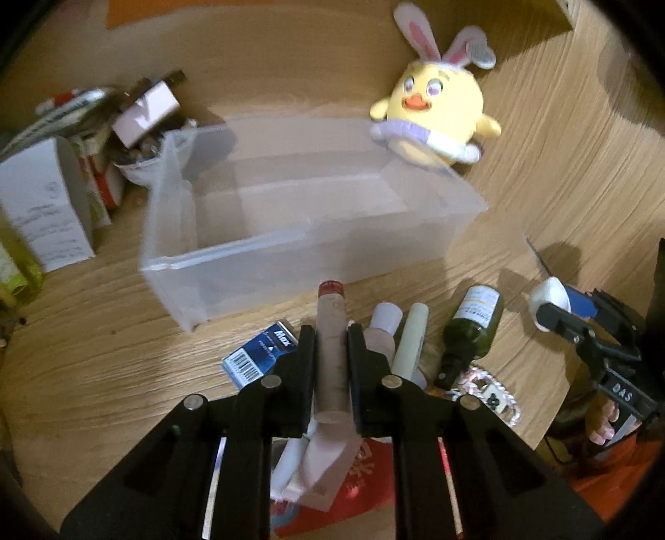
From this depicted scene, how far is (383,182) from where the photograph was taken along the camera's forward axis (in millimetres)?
314

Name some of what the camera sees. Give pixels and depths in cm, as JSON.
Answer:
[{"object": "blue pack", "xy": [262, 353], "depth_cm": 15.4}, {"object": "green bottle", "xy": [472, 328], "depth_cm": 15.5}, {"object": "pale stick", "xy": [410, 337], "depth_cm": 16.0}, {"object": "pink tube", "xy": [331, 332], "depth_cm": 11.3}, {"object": "white-capped tube", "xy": [380, 332], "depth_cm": 16.2}, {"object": "red packet", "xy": [366, 478], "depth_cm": 10.9}]

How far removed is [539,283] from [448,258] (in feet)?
0.52

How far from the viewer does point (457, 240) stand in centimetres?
27.2

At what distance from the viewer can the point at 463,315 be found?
16.6cm

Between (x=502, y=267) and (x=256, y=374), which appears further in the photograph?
(x=502, y=267)

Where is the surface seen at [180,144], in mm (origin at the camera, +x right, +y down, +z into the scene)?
(-140, -114, 185)

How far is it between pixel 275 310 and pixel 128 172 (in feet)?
0.71

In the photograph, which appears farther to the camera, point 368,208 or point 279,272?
point 368,208

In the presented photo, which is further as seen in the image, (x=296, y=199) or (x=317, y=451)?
(x=296, y=199)

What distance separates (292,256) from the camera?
14.3cm

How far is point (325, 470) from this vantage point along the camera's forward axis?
9.7 cm

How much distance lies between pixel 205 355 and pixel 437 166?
0.27 m

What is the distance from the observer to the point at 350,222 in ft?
0.46

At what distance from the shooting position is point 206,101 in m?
0.25

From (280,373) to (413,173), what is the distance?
26.0cm

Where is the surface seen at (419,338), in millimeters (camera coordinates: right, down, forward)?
(58, 47, 160)

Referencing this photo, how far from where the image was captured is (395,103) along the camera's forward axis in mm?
315
